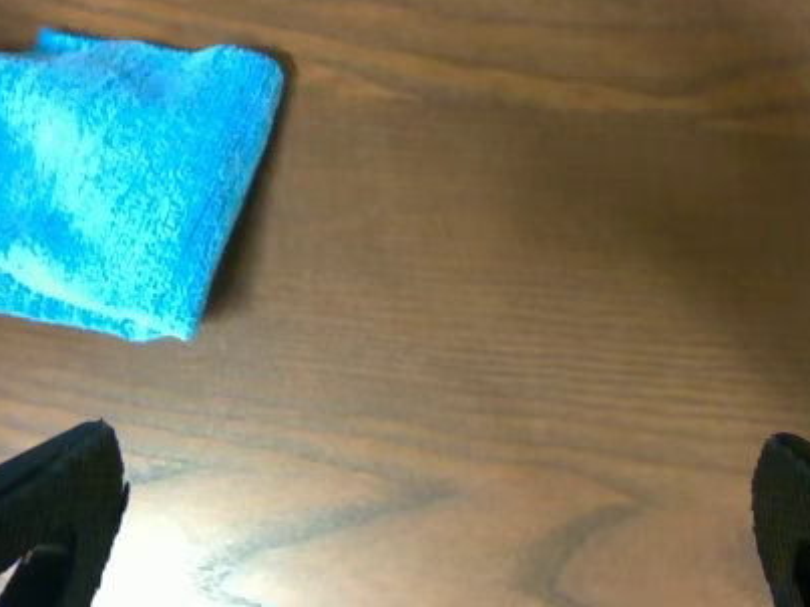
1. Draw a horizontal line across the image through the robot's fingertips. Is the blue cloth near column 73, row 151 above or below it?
above
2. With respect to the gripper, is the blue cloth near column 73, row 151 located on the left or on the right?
left
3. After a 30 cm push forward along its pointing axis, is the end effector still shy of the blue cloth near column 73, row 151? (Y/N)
N
